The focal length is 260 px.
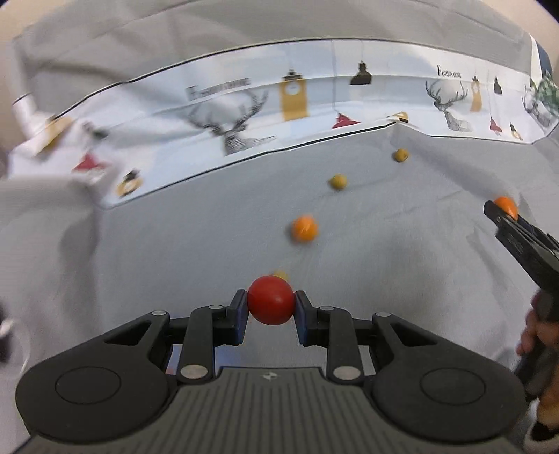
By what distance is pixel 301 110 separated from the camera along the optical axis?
21.98 inches

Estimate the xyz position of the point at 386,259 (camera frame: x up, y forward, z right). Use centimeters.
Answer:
(-4.0, 38.0, 17.9)

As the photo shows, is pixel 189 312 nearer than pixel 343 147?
Yes

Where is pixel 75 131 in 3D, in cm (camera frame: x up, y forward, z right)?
(19.9, 36.6, -38.3)

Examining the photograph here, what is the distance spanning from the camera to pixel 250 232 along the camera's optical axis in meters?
0.414

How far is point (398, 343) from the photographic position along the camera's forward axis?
71 millimetres

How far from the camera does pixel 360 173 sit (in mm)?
475

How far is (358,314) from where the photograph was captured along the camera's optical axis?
33.6 centimetres

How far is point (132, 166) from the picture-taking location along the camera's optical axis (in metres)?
0.506

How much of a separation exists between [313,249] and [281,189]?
0.428 feet

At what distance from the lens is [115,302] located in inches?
13.46

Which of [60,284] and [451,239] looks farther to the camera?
[451,239]

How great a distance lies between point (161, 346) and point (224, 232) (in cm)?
34.3

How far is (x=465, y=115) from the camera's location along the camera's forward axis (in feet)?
1.956

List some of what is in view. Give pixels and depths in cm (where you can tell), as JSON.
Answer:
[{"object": "grey cloth", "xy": [174, 251], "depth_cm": 39.8}, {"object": "grey cushion", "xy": [174, 42], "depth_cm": 37.5}, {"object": "orange", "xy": [506, 205]}, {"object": "round red fruit", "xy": [270, 300], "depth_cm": 13.4}]

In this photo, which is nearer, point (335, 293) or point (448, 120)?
point (335, 293)

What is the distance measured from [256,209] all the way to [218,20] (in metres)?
0.385

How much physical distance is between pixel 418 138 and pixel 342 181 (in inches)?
9.53
